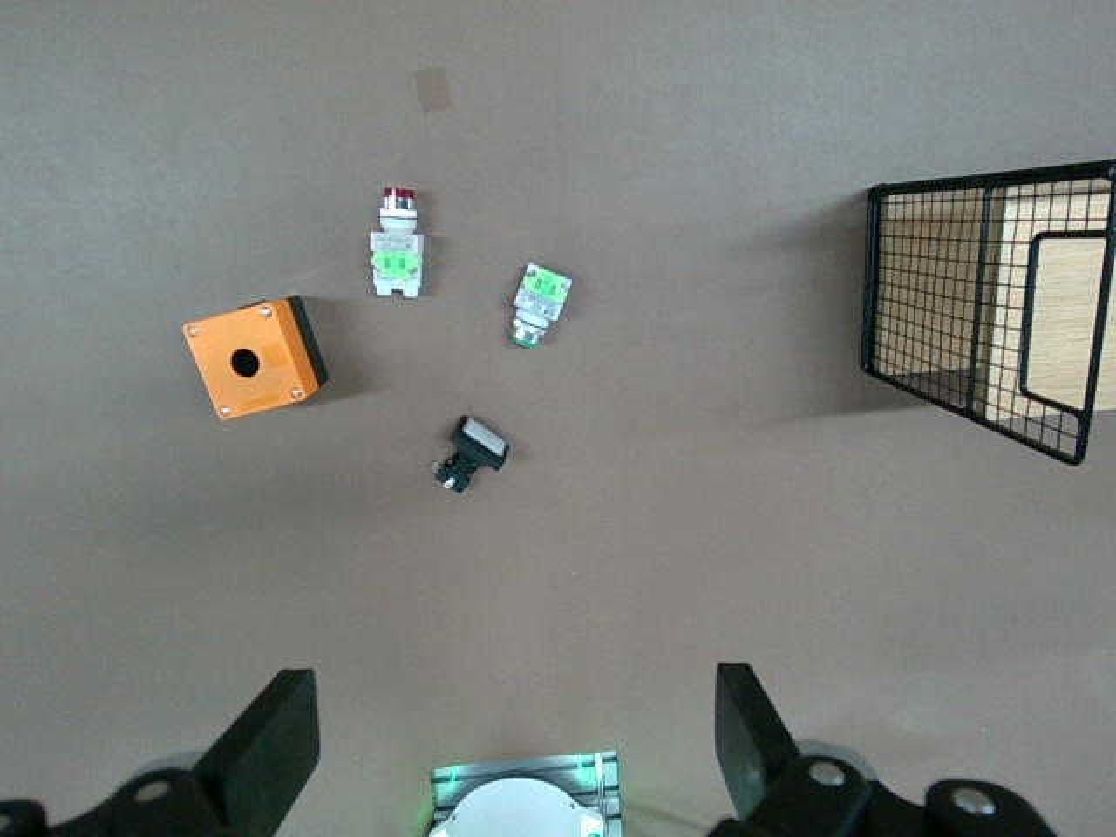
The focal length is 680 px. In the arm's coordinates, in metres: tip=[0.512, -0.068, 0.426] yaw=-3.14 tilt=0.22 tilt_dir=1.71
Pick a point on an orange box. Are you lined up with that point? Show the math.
Orange box: at (257, 356)
Going straight down, the gripper lands at: (534, 346)
Gap right in the picture ≈ -0.210 m
Gap up in the picture ≈ 0.009 m
Picture right, in the arm's axes = (cos(yaw), sin(yaw)) = (cos(-3.14), sin(-3.14)) = (-1.000, -0.002)
Picture up, in the arm's axes = (-sin(yaw), cos(yaw)) = (0.002, -1.000)
Move = gap right × picture right + gap up × picture up = -0.210 × (-1.000, -0.002) + 0.009 × (0.002, -1.000) = (0.210, -0.009) m
Goal = tip + move = (0.512, -0.068) + (0.210, -0.009) = (0.722, -0.077) m
Distance to move = √(0.210² + (-0.009)²) = 0.210 m
Lined up (within 0.02 m)? 0.210 ≥ 0.02, so no
